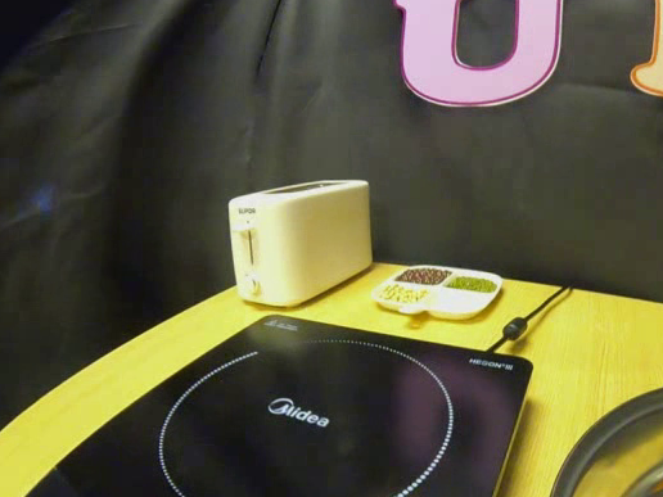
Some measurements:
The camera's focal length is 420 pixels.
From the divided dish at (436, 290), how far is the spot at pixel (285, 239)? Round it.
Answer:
roughly 22 centimetres
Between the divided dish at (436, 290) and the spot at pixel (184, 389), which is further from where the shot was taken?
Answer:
The divided dish at (436, 290) is the farther one.
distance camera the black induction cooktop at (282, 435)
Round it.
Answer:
About 23 centimetres from the camera.
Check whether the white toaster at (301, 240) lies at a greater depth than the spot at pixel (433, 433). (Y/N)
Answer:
Y
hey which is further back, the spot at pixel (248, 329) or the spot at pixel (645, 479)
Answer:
I'd go with the spot at pixel (248, 329).
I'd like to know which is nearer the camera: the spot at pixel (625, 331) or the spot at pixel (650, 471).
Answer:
The closer one is the spot at pixel (650, 471).
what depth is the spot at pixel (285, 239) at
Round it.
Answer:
The camera is 54 centimetres from the spot at pixel (285, 239).
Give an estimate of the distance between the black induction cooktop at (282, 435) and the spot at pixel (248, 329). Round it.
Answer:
Roughly 18 centimetres in a straight line.
